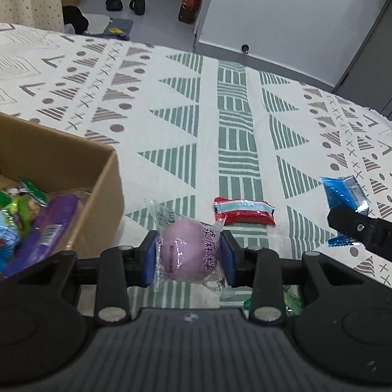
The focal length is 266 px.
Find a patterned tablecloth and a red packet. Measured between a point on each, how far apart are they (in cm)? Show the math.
Patterned tablecloth: pixel (228, 96), depth ≈ 42.9 cm
Red packet: pixel (244, 211), depth ≈ 28.3 cm
Difference in the image plane ≈ 17.1 cm
Depth difference = 42.9 - 28.3 = 14.6 cm
Straight-line distance = sqrt(difference in the image plane^2 + depth difference^2) = sqrt(17.1^2 + 14.6^2) = 22.5 cm
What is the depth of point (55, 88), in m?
0.364
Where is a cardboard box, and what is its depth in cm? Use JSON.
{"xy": [14, 163], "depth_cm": 21.9}
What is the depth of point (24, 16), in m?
0.542
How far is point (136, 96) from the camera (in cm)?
37.7
